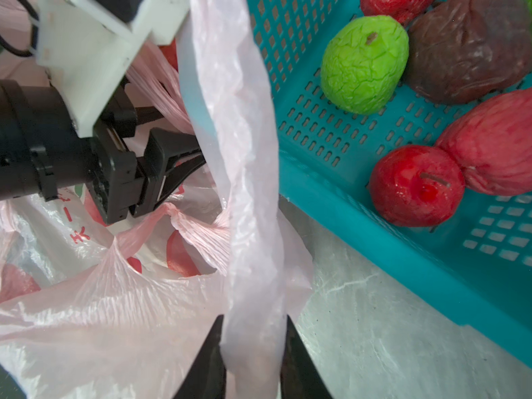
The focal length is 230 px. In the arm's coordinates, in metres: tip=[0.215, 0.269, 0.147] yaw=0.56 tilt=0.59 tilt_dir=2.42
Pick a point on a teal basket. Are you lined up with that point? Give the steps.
Teal basket: pixel (494, 266)
Spot straight below the gripper: (254, 328)
Gap right in the picture ≈ 0.155 m
Gap up in the picture ≈ 0.014 m
Picture right, in the arm's axes = (cos(yaw), sin(yaw)) = (cos(0.56), sin(0.56)) = (0.847, 0.531)
Picture up, in the arm's axes = (-sin(yaw), cos(yaw)) = (-0.531, 0.847)
Move = gap right × picture right + gap up × picture up = 0.155 × (0.847, 0.531) + 0.014 × (-0.531, 0.847) = (0.124, 0.094) m
Target = tip + move = (0.215, 0.269) + (0.124, 0.094) = (0.339, 0.363) m
Distance to move = √(0.124² + 0.094²) = 0.156 m
Lined up (within 0.02 m)? 0.156 ≥ 0.02, so no
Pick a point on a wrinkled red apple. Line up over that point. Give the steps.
Wrinkled red apple: pixel (508, 144)
Spot straight below the gripper: (254, 328)
Gap right in the picture ≈ 0.158 m
Gap up in the picture ≈ 0.091 m
Picture right, in the arm's axes = (cos(yaw), sin(yaw)) = (cos(0.56), sin(0.56)) = (0.847, 0.531)
Picture up, in the arm's axes = (-sin(yaw), cos(yaw)) = (-0.531, 0.847)
Move = gap right × picture right + gap up × picture up = 0.158 × (0.847, 0.531) + 0.091 × (-0.531, 0.847) = (0.086, 0.161) m
Target = tip + move = (0.215, 0.269) + (0.086, 0.161) = (0.301, 0.430) m
Distance to move = √(0.086² + 0.161²) = 0.183 m
Lined up before the move (within 0.02 m)? 0.183 ≥ 0.02, so no
